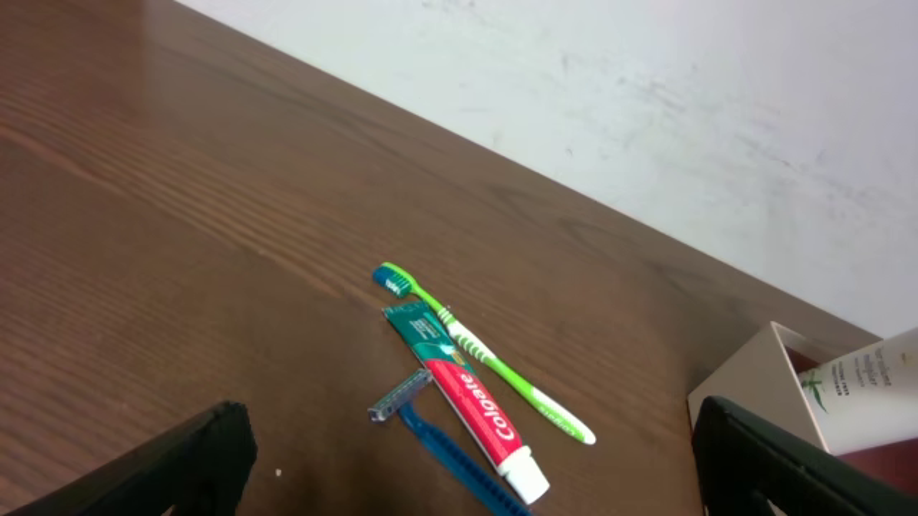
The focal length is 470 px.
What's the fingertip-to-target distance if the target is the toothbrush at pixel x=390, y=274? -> 24.4 cm
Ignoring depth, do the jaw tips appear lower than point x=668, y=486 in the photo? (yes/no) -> no
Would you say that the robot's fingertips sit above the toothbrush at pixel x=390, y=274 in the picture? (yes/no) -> no
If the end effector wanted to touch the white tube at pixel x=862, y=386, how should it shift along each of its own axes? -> right by 22.5 cm / down by 10.6 cm / forward by 13.1 cm
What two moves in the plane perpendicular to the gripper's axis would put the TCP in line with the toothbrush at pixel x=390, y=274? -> left by 5.1 cm / down by 8.4 cm
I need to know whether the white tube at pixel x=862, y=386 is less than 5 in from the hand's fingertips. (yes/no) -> no
